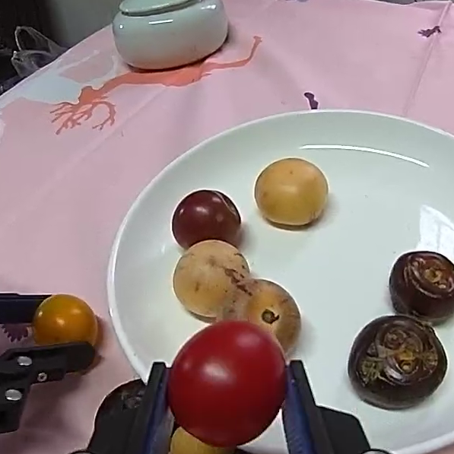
To photograph it on a seamless paper sweep, which of the pale green lidded jar or the red tomato at (230, 382) would need the longer sheet?
A: the pale green lidded jar B: the red tomato

A

If this photo is mirrored horizontally, which side of the pale green lidded jar will the orange-yellow fruit at (64, 319) be on, right or left?
A: left B: right

B

If the orange-yellow fruit at (64, 319) were pushed sideways until it fit snugly against the pale green lidded jar, which way would it travel in the photo, right or left?
A: left B: right

B

